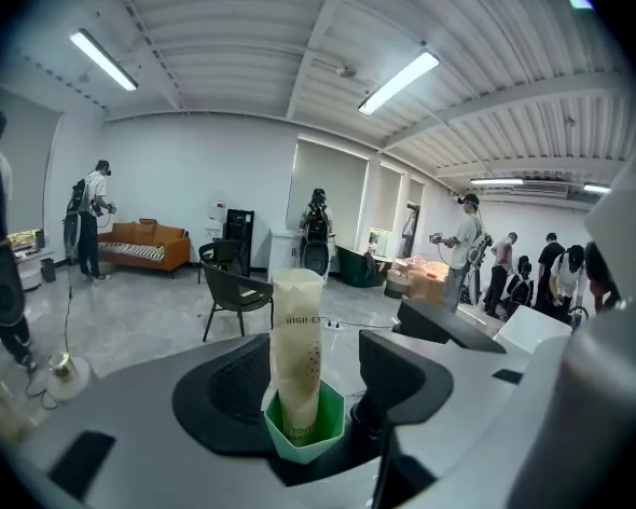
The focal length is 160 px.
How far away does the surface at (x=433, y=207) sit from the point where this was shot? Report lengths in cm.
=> 374.5 centimeters
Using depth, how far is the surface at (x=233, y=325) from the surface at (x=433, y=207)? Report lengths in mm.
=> 4928 millimeters
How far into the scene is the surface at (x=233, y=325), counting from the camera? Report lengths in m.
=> 1.293 meters
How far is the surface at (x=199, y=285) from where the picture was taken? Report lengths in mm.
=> 1804 millimeters
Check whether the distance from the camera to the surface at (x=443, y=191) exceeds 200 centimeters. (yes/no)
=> Yes
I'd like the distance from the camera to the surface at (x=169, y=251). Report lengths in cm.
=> 172.1 centimeters
